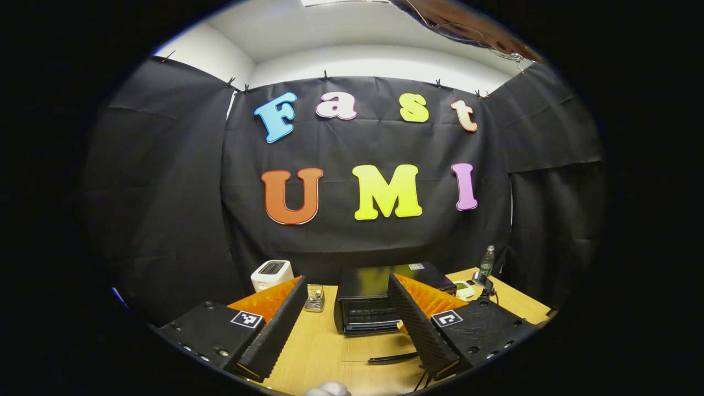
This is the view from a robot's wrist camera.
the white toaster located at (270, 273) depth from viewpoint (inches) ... 19.8
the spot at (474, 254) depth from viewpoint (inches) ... 30.5
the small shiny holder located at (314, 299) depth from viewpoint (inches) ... 19.4
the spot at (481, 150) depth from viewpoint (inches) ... 30.5
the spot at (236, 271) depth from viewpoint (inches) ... 27.4
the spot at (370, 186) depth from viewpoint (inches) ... 30.2
